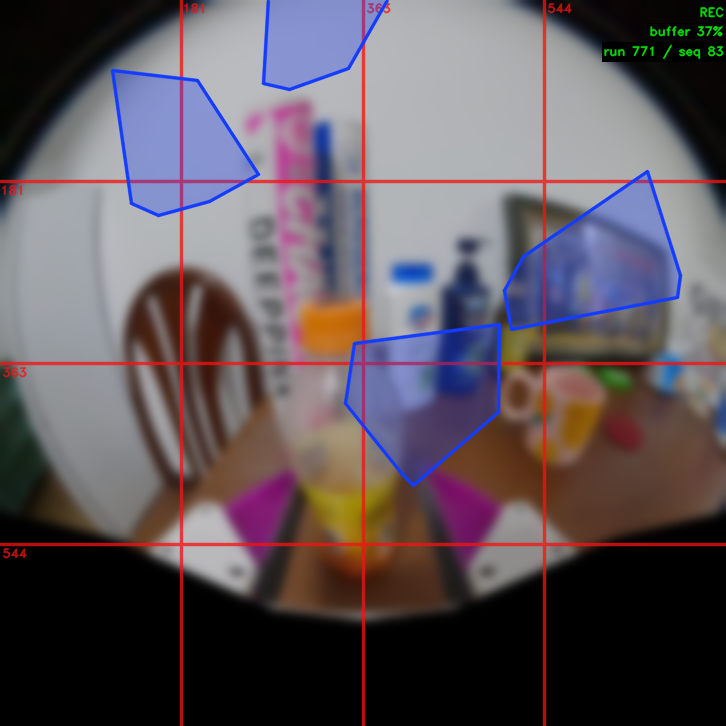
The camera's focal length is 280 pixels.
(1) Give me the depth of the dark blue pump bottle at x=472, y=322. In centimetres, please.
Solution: 38.7
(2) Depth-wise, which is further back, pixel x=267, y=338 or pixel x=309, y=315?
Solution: pixel x=267, y=338
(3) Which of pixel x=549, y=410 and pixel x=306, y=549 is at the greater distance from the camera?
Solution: pixel x=549, y=410
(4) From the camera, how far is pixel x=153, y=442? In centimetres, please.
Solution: 58.3
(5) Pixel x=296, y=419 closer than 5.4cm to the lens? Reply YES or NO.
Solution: NO
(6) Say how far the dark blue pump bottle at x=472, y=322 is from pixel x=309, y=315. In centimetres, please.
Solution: 32.9
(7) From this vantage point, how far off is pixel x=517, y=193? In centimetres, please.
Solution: 46.6
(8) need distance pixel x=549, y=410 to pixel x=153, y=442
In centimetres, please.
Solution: 85.9
